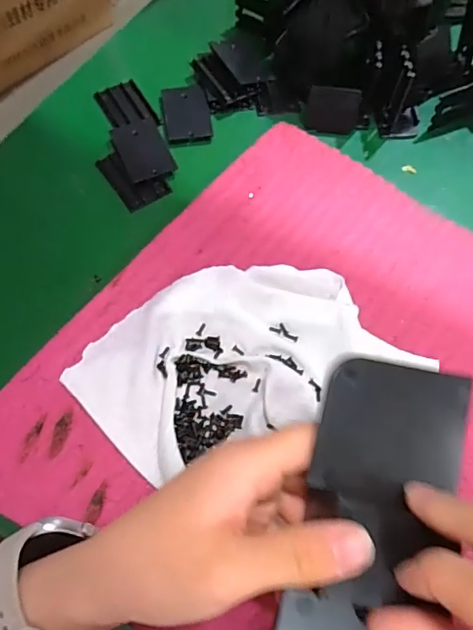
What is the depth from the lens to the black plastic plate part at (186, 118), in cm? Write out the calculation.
Edge pixels: (181, 87), (190, 143)
Actual size across the line of sight ≈ 4.5 cm
Size in pixels = √((190 - 181)² + (143 - 87)²) = 57 px
Focal length ≈ 510 px
Depth = focal length × actual size / size in pixels = 510 × 4.5 / 57 = 40.3 cm
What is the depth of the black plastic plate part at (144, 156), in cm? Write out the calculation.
Edge pixels: (130, 124), (155, 178)
Actual size across the line of sight ≈ 4.6 cm
Size in pixels = √((155 - 130)² + (178 - 124)²) = 60 px
Depth = focal length × actual size / size in pixels = 510 × 4.6 / 60 = 39.1 cm
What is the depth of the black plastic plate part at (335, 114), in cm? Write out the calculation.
Edge pixels: (301, 111), (360, 111)
Actual size across the line of sight ≈ 4.7 cm
Size in pixels = 360 - 301 = 59 px
Depth = focal length × actual size / size in pixels = 510 × 4.7 / 59 = 40.6 cm
